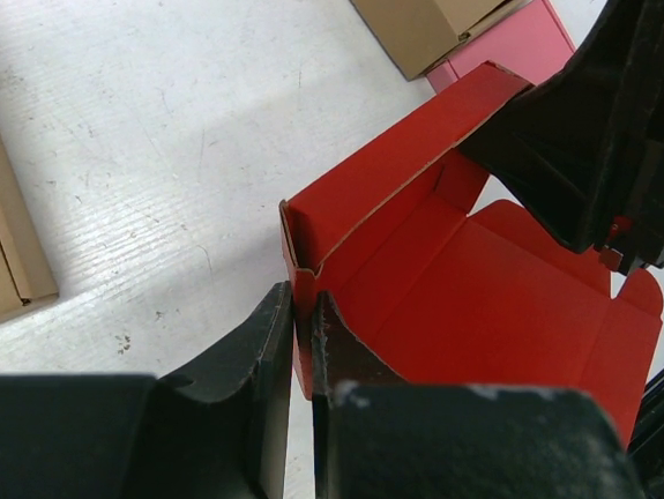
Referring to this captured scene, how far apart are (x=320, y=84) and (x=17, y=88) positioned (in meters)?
0.194

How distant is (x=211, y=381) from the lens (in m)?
0.073

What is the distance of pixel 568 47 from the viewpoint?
1.266 feet

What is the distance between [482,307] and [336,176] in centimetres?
10.2

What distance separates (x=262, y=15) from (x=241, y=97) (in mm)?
64

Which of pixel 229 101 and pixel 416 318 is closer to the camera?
pixel 416 318

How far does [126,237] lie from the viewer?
27.9 centimetres

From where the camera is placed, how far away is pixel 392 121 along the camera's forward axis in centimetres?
35.1

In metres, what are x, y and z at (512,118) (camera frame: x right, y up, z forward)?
(0.068, 0.050, 0.173)

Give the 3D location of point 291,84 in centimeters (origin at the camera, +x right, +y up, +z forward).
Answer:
(-2.9, 11.8, 32.3)

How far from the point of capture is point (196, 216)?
0.968 ft

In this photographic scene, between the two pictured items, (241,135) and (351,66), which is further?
(351,66)

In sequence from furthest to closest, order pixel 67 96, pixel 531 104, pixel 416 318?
pixel 67 96, pixel 416 318, pixel 531 104

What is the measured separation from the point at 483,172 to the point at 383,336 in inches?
3.54

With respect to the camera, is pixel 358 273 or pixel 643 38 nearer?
pixel 643 38

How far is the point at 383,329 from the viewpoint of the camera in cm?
19.8

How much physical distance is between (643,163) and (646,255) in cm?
3.1

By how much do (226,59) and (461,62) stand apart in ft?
0.573

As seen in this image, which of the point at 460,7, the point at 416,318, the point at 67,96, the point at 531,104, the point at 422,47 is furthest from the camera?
the point at 422,47

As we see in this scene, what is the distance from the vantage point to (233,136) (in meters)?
0.306

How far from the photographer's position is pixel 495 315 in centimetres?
20.5

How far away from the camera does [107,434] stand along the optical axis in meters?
0.031

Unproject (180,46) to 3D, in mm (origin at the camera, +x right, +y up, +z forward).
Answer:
(-101, 135, 297)
